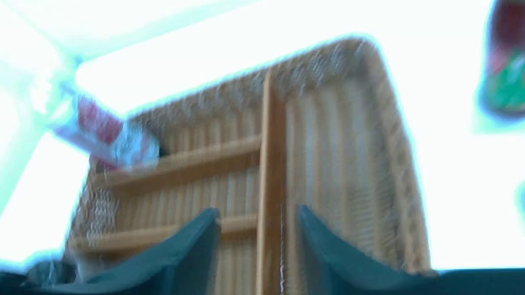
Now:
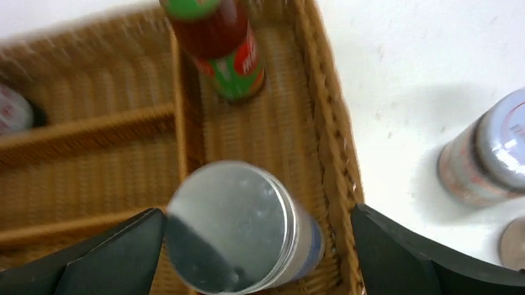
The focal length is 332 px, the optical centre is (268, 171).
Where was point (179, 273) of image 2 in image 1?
moved
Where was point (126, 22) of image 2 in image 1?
[237, 82]
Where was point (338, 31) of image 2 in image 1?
[412, 80]
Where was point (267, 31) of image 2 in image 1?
[346, 83]
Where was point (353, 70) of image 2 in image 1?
[426, 111]
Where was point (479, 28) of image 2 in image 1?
out of view
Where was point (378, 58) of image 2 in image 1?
[451, 99]
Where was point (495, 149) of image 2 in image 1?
out of view
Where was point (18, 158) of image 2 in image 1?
[147, 184]
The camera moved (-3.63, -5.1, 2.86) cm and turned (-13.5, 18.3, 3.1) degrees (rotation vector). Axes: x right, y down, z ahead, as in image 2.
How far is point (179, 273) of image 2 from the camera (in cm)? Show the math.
Same point in image 1: it moved, so can't triangulate
Depth ≈ 13.8 cm
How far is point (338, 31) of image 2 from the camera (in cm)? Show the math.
Same point in image 1: (412, 80)
Lens distortion: small
With the camera's turn undone = (412, 80) rotated by (13.5, -18.3, -3.1) degrees = (298, -6)
Parallax in x = 298 - 338 = -40 px
Pixels from centre = 298 - 268 = 30 px
Depth = (focal length * move right - pixels from centre * move ahead) / parallax = (332 * (-3.63) - 30 * 2.86) / (-40) = (-1205.16 - 85.8) / (-40) = -1290.96 / (-40) = 32.3 cm
